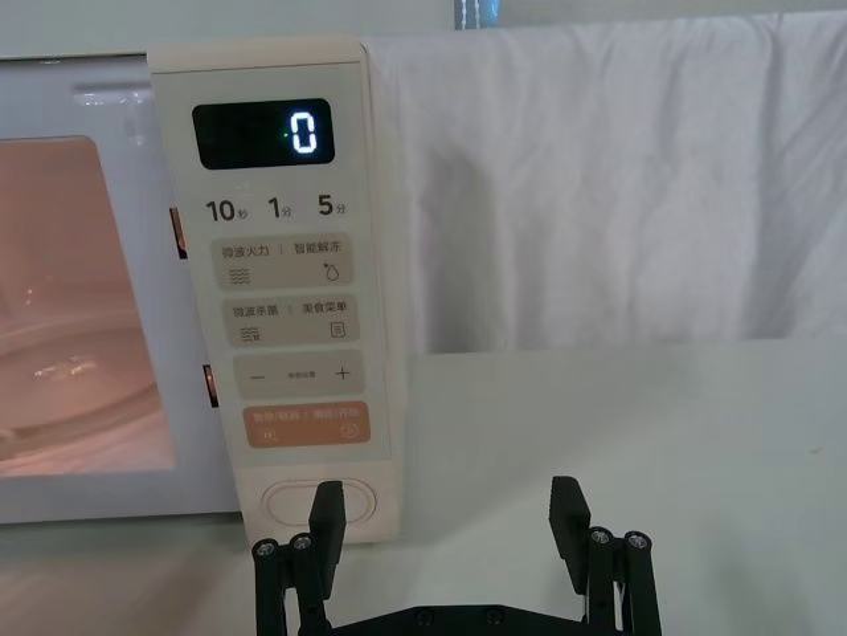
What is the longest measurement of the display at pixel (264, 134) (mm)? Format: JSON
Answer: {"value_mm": 53}
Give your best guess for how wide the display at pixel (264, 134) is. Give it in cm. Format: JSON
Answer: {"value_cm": 2.4}
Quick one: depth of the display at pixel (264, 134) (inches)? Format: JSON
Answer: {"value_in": 7.9}
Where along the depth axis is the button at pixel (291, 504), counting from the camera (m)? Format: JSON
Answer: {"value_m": 0.264}
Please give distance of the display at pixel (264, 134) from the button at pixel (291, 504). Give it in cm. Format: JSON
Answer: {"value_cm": 17.7}
